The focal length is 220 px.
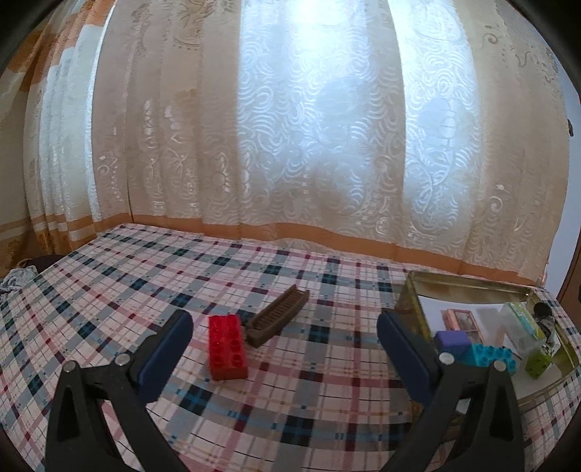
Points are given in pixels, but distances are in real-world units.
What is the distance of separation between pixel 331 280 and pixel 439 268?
0.744 ft

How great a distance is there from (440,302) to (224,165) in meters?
0.396

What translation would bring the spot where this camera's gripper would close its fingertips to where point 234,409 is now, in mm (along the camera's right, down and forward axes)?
(-39, 90, 6)

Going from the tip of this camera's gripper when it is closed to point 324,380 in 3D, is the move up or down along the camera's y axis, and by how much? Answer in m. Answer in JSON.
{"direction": "down", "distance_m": 0.080}

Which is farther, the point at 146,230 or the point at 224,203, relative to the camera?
the point at 146,230

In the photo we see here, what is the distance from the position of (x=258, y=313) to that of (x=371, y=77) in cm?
34.6

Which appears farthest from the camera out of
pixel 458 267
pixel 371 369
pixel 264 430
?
pixel 458 267

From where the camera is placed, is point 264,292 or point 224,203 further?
point 224,203

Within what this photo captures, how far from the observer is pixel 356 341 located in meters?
0.209

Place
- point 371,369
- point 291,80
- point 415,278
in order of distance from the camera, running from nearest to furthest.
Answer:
1. point 371,369
2. point 415,278
3. point 291,80

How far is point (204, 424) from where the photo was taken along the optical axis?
0.119m

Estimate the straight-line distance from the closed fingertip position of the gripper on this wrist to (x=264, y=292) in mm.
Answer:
151

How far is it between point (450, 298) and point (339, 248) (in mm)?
208

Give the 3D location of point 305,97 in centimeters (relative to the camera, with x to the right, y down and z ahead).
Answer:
(3.5, -25.4, 30.9)

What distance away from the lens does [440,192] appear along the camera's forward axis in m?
0.284

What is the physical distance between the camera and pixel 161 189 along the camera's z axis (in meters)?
0.409

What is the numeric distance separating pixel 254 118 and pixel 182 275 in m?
0.260

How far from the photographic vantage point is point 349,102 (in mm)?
273

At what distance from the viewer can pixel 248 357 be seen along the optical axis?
0.610ft

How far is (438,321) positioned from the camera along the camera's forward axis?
0.214 meters

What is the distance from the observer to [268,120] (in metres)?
0.304

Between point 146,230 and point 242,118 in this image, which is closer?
point 242,118

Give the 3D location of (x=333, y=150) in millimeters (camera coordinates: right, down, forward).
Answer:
(79, -156, 324)

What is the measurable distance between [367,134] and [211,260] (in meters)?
0.306

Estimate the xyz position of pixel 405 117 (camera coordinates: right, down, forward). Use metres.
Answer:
(0.181, -0.194, 0.251)

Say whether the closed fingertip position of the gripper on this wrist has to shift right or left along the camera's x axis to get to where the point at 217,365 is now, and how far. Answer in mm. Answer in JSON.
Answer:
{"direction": "left", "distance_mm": 53}

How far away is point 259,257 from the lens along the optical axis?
359 millimetres
